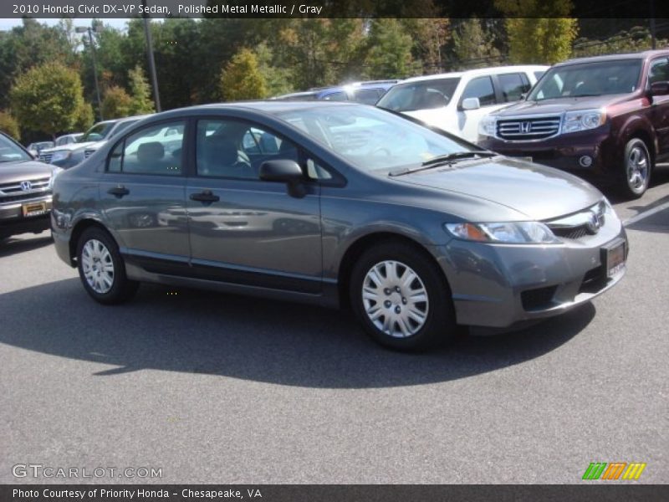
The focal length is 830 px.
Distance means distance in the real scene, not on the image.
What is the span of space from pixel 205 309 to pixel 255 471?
319 centimetres

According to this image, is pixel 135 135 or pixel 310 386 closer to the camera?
pixel 310 386

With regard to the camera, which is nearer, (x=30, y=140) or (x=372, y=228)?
(x=372, y=228)

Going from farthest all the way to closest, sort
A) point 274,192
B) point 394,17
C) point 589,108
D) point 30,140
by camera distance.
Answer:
point 30,140 → point 394,17 → point 589,108 → point 274,192

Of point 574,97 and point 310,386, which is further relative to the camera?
point 574,97

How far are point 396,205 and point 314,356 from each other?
1.14 metres

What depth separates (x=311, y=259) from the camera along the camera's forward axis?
5.55 m

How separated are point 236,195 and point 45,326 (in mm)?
2080

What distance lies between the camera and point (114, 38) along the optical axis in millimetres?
74562

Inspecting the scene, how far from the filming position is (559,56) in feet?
85.8

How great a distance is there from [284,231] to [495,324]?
1.61 metres

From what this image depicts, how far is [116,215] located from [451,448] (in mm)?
3971

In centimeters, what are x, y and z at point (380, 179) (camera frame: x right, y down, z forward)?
(30, -46, 534)

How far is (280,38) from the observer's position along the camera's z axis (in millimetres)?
42344

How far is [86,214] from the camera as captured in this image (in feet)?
23.4

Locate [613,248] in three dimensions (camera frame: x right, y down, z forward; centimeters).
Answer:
(176, -2, 523)

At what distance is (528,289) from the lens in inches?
189

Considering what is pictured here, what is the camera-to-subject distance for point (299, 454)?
3.96 meters

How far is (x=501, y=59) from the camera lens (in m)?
33.9

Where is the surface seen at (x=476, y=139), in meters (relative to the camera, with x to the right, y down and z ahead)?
(2.37, -1.86, 13.79)

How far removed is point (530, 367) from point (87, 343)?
10.7ft

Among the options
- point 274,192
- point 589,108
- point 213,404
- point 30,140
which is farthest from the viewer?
point 30,140

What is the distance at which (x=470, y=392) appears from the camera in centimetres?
454
